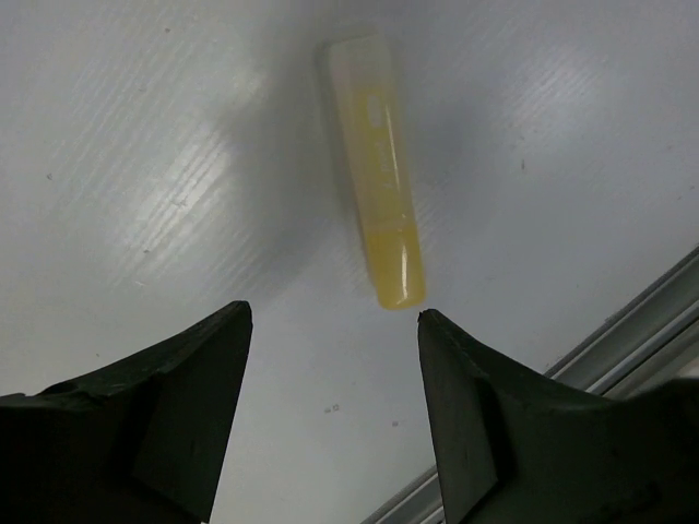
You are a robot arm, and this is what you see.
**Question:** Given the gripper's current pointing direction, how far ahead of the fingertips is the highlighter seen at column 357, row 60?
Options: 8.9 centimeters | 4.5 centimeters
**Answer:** 8.9 centimeters

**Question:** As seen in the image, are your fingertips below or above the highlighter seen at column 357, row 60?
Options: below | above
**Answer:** below

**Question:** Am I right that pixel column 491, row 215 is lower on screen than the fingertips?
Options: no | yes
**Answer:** no

